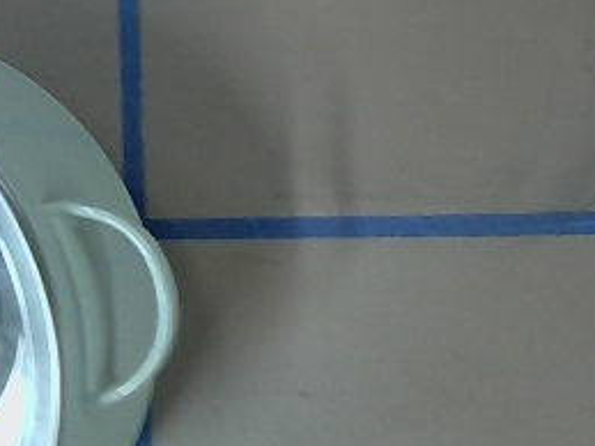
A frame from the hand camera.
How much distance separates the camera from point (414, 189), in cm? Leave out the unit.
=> 48
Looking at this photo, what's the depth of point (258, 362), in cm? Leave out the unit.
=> 49
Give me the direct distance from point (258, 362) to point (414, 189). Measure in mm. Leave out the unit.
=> 107
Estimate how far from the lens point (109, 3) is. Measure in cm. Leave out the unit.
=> 49
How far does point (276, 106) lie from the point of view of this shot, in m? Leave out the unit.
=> 0.48
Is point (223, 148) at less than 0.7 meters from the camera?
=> yes
